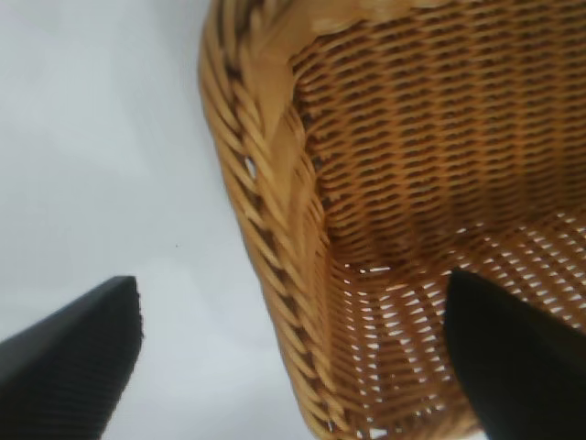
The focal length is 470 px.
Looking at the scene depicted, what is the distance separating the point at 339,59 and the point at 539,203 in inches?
5.66

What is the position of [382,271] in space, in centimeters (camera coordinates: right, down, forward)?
(4.6, 3.6, 26.3)

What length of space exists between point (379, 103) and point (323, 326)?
0.106 metres

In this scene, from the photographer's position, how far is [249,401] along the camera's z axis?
0.285 m

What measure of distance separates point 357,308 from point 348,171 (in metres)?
0.069

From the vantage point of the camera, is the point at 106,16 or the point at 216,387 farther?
the point at 216,387

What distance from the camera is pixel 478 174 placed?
250mm

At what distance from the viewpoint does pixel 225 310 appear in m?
0.256

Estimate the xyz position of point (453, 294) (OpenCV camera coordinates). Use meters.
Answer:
(0.038, 0.022, 0.118)

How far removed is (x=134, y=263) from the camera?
9.18 inches

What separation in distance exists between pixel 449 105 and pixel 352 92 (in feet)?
0.166

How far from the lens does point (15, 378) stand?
2.83 inches

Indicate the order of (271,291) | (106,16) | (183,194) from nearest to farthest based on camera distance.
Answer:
(271,291)
(106,16)
(183,194)

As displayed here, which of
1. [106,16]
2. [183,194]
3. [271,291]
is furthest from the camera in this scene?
[183,194]

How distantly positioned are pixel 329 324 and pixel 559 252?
0.447ft

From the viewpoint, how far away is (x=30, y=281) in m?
0.225

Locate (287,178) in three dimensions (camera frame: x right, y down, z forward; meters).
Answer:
(-0.004, -0.011, 0.175)

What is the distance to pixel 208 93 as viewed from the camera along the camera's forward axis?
0.131m

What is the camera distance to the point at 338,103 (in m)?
0.220

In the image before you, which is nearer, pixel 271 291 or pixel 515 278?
pixel 271 291

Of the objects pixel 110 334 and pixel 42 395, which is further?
pixel 110 334

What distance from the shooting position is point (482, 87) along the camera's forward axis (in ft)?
0.757

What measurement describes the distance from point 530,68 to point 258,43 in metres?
0.159
